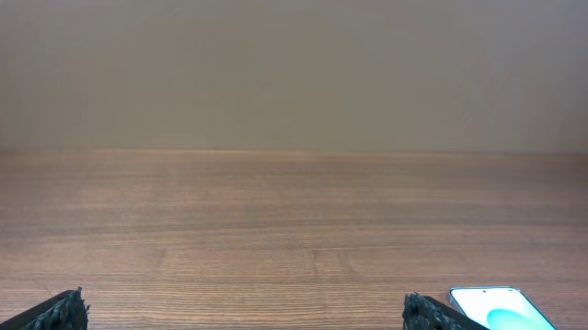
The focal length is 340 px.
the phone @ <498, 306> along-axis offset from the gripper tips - 16 cm.
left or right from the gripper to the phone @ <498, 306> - Right.
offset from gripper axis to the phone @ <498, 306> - 23 cm right, 16 cm down.
